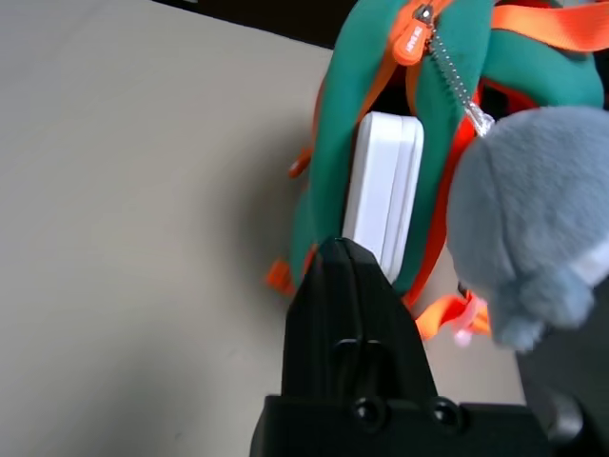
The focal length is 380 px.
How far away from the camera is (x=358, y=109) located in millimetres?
173

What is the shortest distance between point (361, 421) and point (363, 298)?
37 millimetres

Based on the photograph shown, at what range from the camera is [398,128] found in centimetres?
16.1

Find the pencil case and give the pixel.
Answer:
(386, 194)

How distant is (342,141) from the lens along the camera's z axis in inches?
6.98

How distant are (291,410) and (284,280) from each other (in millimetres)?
261

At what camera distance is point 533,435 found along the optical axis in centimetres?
6.1

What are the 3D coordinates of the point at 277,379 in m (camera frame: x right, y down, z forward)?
(-0.021, 0.115, 0.291)

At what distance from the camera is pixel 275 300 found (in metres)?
0.32

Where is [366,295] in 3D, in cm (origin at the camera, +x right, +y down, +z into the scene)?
(1.6, 1.6, 9.4)

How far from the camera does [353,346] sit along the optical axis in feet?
0.27

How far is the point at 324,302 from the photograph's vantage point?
0.09 m

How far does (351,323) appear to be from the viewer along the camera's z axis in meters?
0.09
